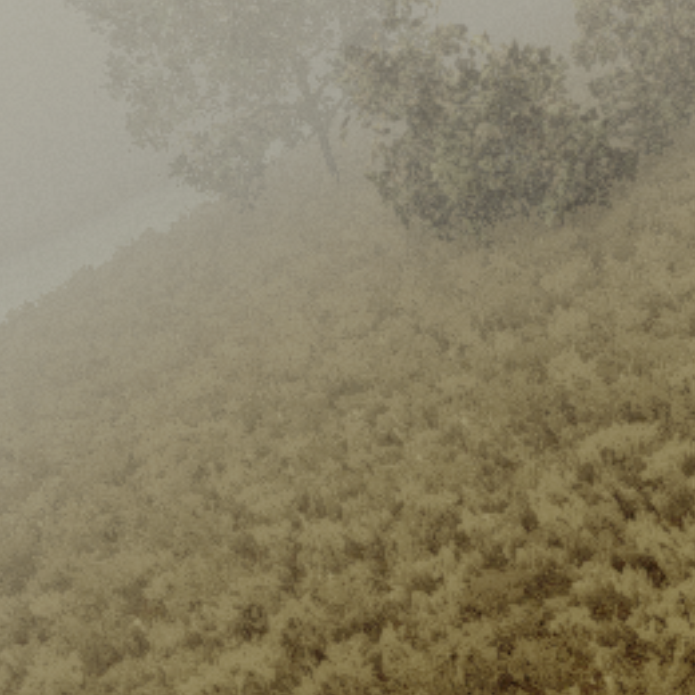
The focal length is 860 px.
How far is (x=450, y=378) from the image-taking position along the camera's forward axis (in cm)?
1110

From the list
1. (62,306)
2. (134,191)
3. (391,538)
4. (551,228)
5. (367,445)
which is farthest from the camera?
(134,191)

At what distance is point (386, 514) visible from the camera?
917 cm

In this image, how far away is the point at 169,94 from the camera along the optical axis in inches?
1188

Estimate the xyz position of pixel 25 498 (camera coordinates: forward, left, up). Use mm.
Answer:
(13992, 5040, -2475)

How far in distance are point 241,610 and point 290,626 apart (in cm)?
56

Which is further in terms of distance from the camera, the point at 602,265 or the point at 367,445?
the point at 602,265

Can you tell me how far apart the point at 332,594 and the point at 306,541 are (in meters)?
1.31

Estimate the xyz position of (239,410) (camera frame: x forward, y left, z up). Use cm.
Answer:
(1333, 160, -103)

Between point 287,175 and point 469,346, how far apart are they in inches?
1034

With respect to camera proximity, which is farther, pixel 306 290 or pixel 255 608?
pixel 306 290

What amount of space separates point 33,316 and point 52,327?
127 inches

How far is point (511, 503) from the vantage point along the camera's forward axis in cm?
823

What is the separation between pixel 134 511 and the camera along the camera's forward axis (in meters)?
11.8

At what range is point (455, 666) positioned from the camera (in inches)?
267

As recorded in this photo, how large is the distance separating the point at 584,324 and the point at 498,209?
20.1ft

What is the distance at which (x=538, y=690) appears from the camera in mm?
6339

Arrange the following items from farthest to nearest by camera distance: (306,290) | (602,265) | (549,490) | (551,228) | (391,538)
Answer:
(306,290) > (551,228) > (602,265) > (391,538) > (549,490)

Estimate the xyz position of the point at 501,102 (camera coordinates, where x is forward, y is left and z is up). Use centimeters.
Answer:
(1554, -277, 419)

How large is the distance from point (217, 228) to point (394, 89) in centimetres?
1382

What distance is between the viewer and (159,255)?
30.9 m

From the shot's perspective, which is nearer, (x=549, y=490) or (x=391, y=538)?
(x=549, y=490)
